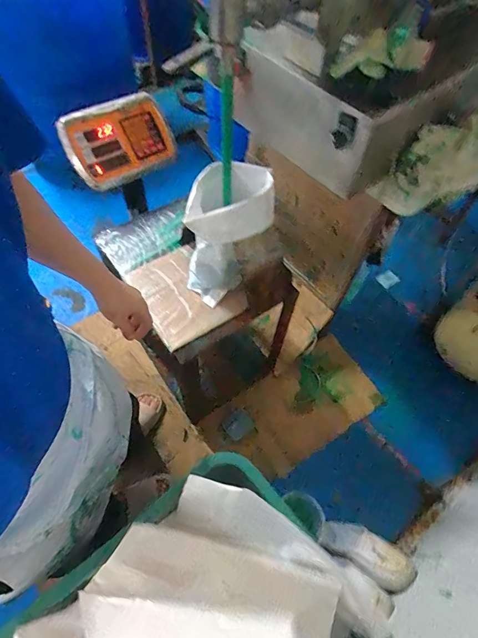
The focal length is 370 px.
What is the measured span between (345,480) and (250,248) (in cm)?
84.4

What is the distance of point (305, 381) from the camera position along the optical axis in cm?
124.1

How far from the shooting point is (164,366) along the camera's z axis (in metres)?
1.175

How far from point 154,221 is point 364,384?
0.868 meters

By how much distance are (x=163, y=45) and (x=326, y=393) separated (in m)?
1.666

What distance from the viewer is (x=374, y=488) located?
1125 millimetres

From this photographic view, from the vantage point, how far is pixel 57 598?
1.569 feet

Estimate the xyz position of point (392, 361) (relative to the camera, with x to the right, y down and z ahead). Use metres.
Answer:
(0.571, 0.157, 1.371)

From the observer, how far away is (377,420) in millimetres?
1265

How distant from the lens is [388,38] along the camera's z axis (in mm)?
549

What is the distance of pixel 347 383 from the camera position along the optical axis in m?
1.265

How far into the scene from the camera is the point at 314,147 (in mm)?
627

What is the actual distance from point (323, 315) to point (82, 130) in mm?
816

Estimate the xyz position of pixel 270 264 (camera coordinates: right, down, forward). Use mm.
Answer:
(60, -105, 712)

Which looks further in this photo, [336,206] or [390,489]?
[390,489]

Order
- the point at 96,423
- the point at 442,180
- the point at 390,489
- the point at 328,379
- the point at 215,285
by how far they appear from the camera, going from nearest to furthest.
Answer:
the point at 96,423
the point at 442,180
the point at 215,285
the point at 390,489
the point at 328,379

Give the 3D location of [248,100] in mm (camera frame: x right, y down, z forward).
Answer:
(18, -413, 697)

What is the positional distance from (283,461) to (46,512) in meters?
0.876

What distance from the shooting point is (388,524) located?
1.063 metres

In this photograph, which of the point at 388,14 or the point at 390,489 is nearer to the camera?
the point at 388,14

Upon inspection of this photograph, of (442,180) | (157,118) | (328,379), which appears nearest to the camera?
(442,180)

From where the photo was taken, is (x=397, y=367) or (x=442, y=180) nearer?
(x=442, y=180)

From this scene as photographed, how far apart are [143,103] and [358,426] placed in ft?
3.648
